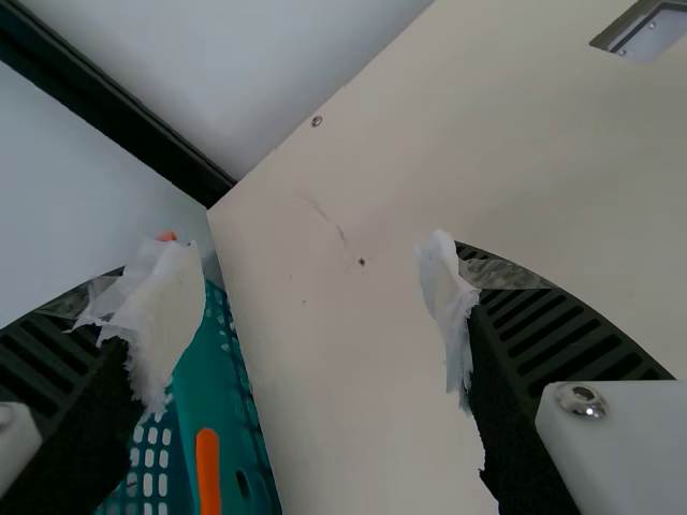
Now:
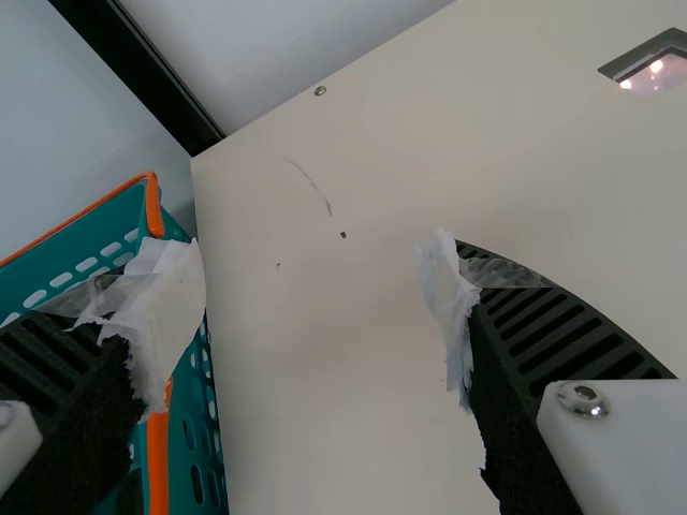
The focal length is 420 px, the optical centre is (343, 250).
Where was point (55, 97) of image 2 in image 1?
[74, 179]
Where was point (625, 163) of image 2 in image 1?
[635, 136]
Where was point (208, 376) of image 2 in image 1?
[256, 424]
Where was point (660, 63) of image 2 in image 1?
[653, 23]
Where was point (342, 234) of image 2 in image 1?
[360, 261]
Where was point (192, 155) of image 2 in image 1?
[207, 207]
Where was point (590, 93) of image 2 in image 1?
[585, 70]
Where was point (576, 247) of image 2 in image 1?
[599, 233]
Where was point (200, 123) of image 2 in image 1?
[208, 176]
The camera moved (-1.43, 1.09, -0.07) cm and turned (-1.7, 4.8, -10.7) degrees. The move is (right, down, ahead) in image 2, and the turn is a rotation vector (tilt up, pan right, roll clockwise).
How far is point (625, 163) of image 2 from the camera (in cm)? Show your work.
Match in image 1: (635, 136)
Lens distortion: small
With the camera's turn undone = (635, 136) rotated by (1.7, -4.8, 10.7) degrees = (603, 180)
Disparity in x = 603 - 625 = -22 px
Pixels from centre = 603 - 343 = 260 px
Depth = (focal length · move right - pixels from centre · move ahead) / disparity = (420 · (-1.43) - 260 · (-0.07)) / (-22) = (-600.6 - (-18.2)) / (-22) = -582.4 / (-22) = 26.5 cm
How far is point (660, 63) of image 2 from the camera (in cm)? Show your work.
Match in image 1: (653, 23)
Lens distortion: small
With the camera's turn undone = (653, 23) rotated by (1.7, -4.8, 10.7) degrees = (641, 77)
Disparity in x = 641 - 660 = -19 px
Pixels from centre = 641 - 343 = 298 px
Depth = (focal length · move right - pixels from centre · move ahead) / disparity = (420 · (-1.43) - 298 · (-0.07)) / (-19) = (-600.6 - (-20.86)) / (-19) = -579.74 / (-19) = 30.5 cm
